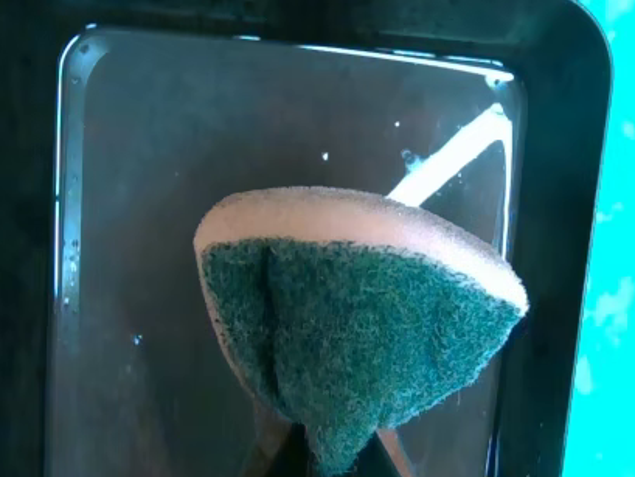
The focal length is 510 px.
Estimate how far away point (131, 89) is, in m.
0.180
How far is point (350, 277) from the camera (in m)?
0.077
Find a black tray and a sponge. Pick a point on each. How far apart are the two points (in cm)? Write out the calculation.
Black tray: at (527, 28), depth ≈ 16.3 cm
Sponge: at (365, 300), depth ≈ 7.8 cm
Offset across the image ≈ 10.2 cm
Depth offset = 16.3 - 7.8 = 8.5 cm
Total distance = sqrt(offset across the image^2 + depth offset^2) = sqrt(10.2^2 + 8.5^2) = 13.3 cm
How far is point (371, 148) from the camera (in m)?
0.186
